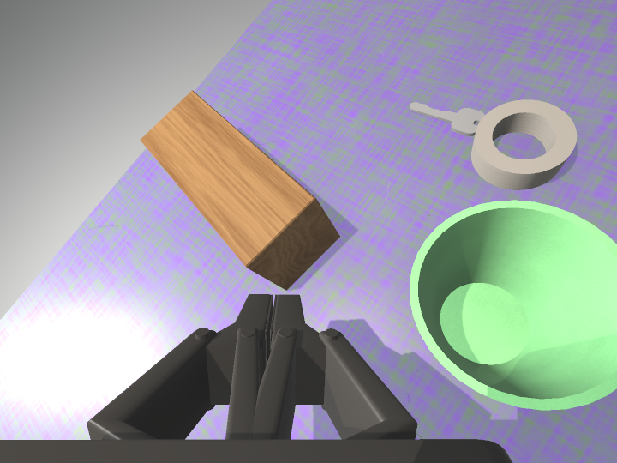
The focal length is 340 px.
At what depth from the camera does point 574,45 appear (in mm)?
226

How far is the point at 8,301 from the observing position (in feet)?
4.385

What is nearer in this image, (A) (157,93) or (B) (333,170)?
(B) (333,170)

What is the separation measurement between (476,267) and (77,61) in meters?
2.349

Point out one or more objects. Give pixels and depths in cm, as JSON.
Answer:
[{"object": "key", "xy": [457, 120], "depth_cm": 22.8}, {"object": "cup", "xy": [520, 303], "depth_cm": 17.8}, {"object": "block", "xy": [242, 192], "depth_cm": 19.1}]

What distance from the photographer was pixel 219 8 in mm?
1621

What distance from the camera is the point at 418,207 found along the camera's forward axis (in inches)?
8.58

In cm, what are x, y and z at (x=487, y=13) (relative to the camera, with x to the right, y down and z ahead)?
(13.5, -16.5, 25.7)

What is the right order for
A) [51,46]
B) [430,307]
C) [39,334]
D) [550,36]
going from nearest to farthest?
[430,307] < [550,36] < [39,334] < [51,46]

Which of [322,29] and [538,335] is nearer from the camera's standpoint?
[538,335]

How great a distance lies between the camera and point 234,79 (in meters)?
0.317

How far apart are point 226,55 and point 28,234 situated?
1.583m

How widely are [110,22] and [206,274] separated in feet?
7.488

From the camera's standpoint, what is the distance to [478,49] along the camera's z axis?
0.247 metres

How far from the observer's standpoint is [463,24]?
0.260 metres

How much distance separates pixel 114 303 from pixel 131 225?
0.067m

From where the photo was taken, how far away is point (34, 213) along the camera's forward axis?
1.484 metres

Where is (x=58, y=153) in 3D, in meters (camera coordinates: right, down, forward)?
(-1.173, -0.368, 1.595)
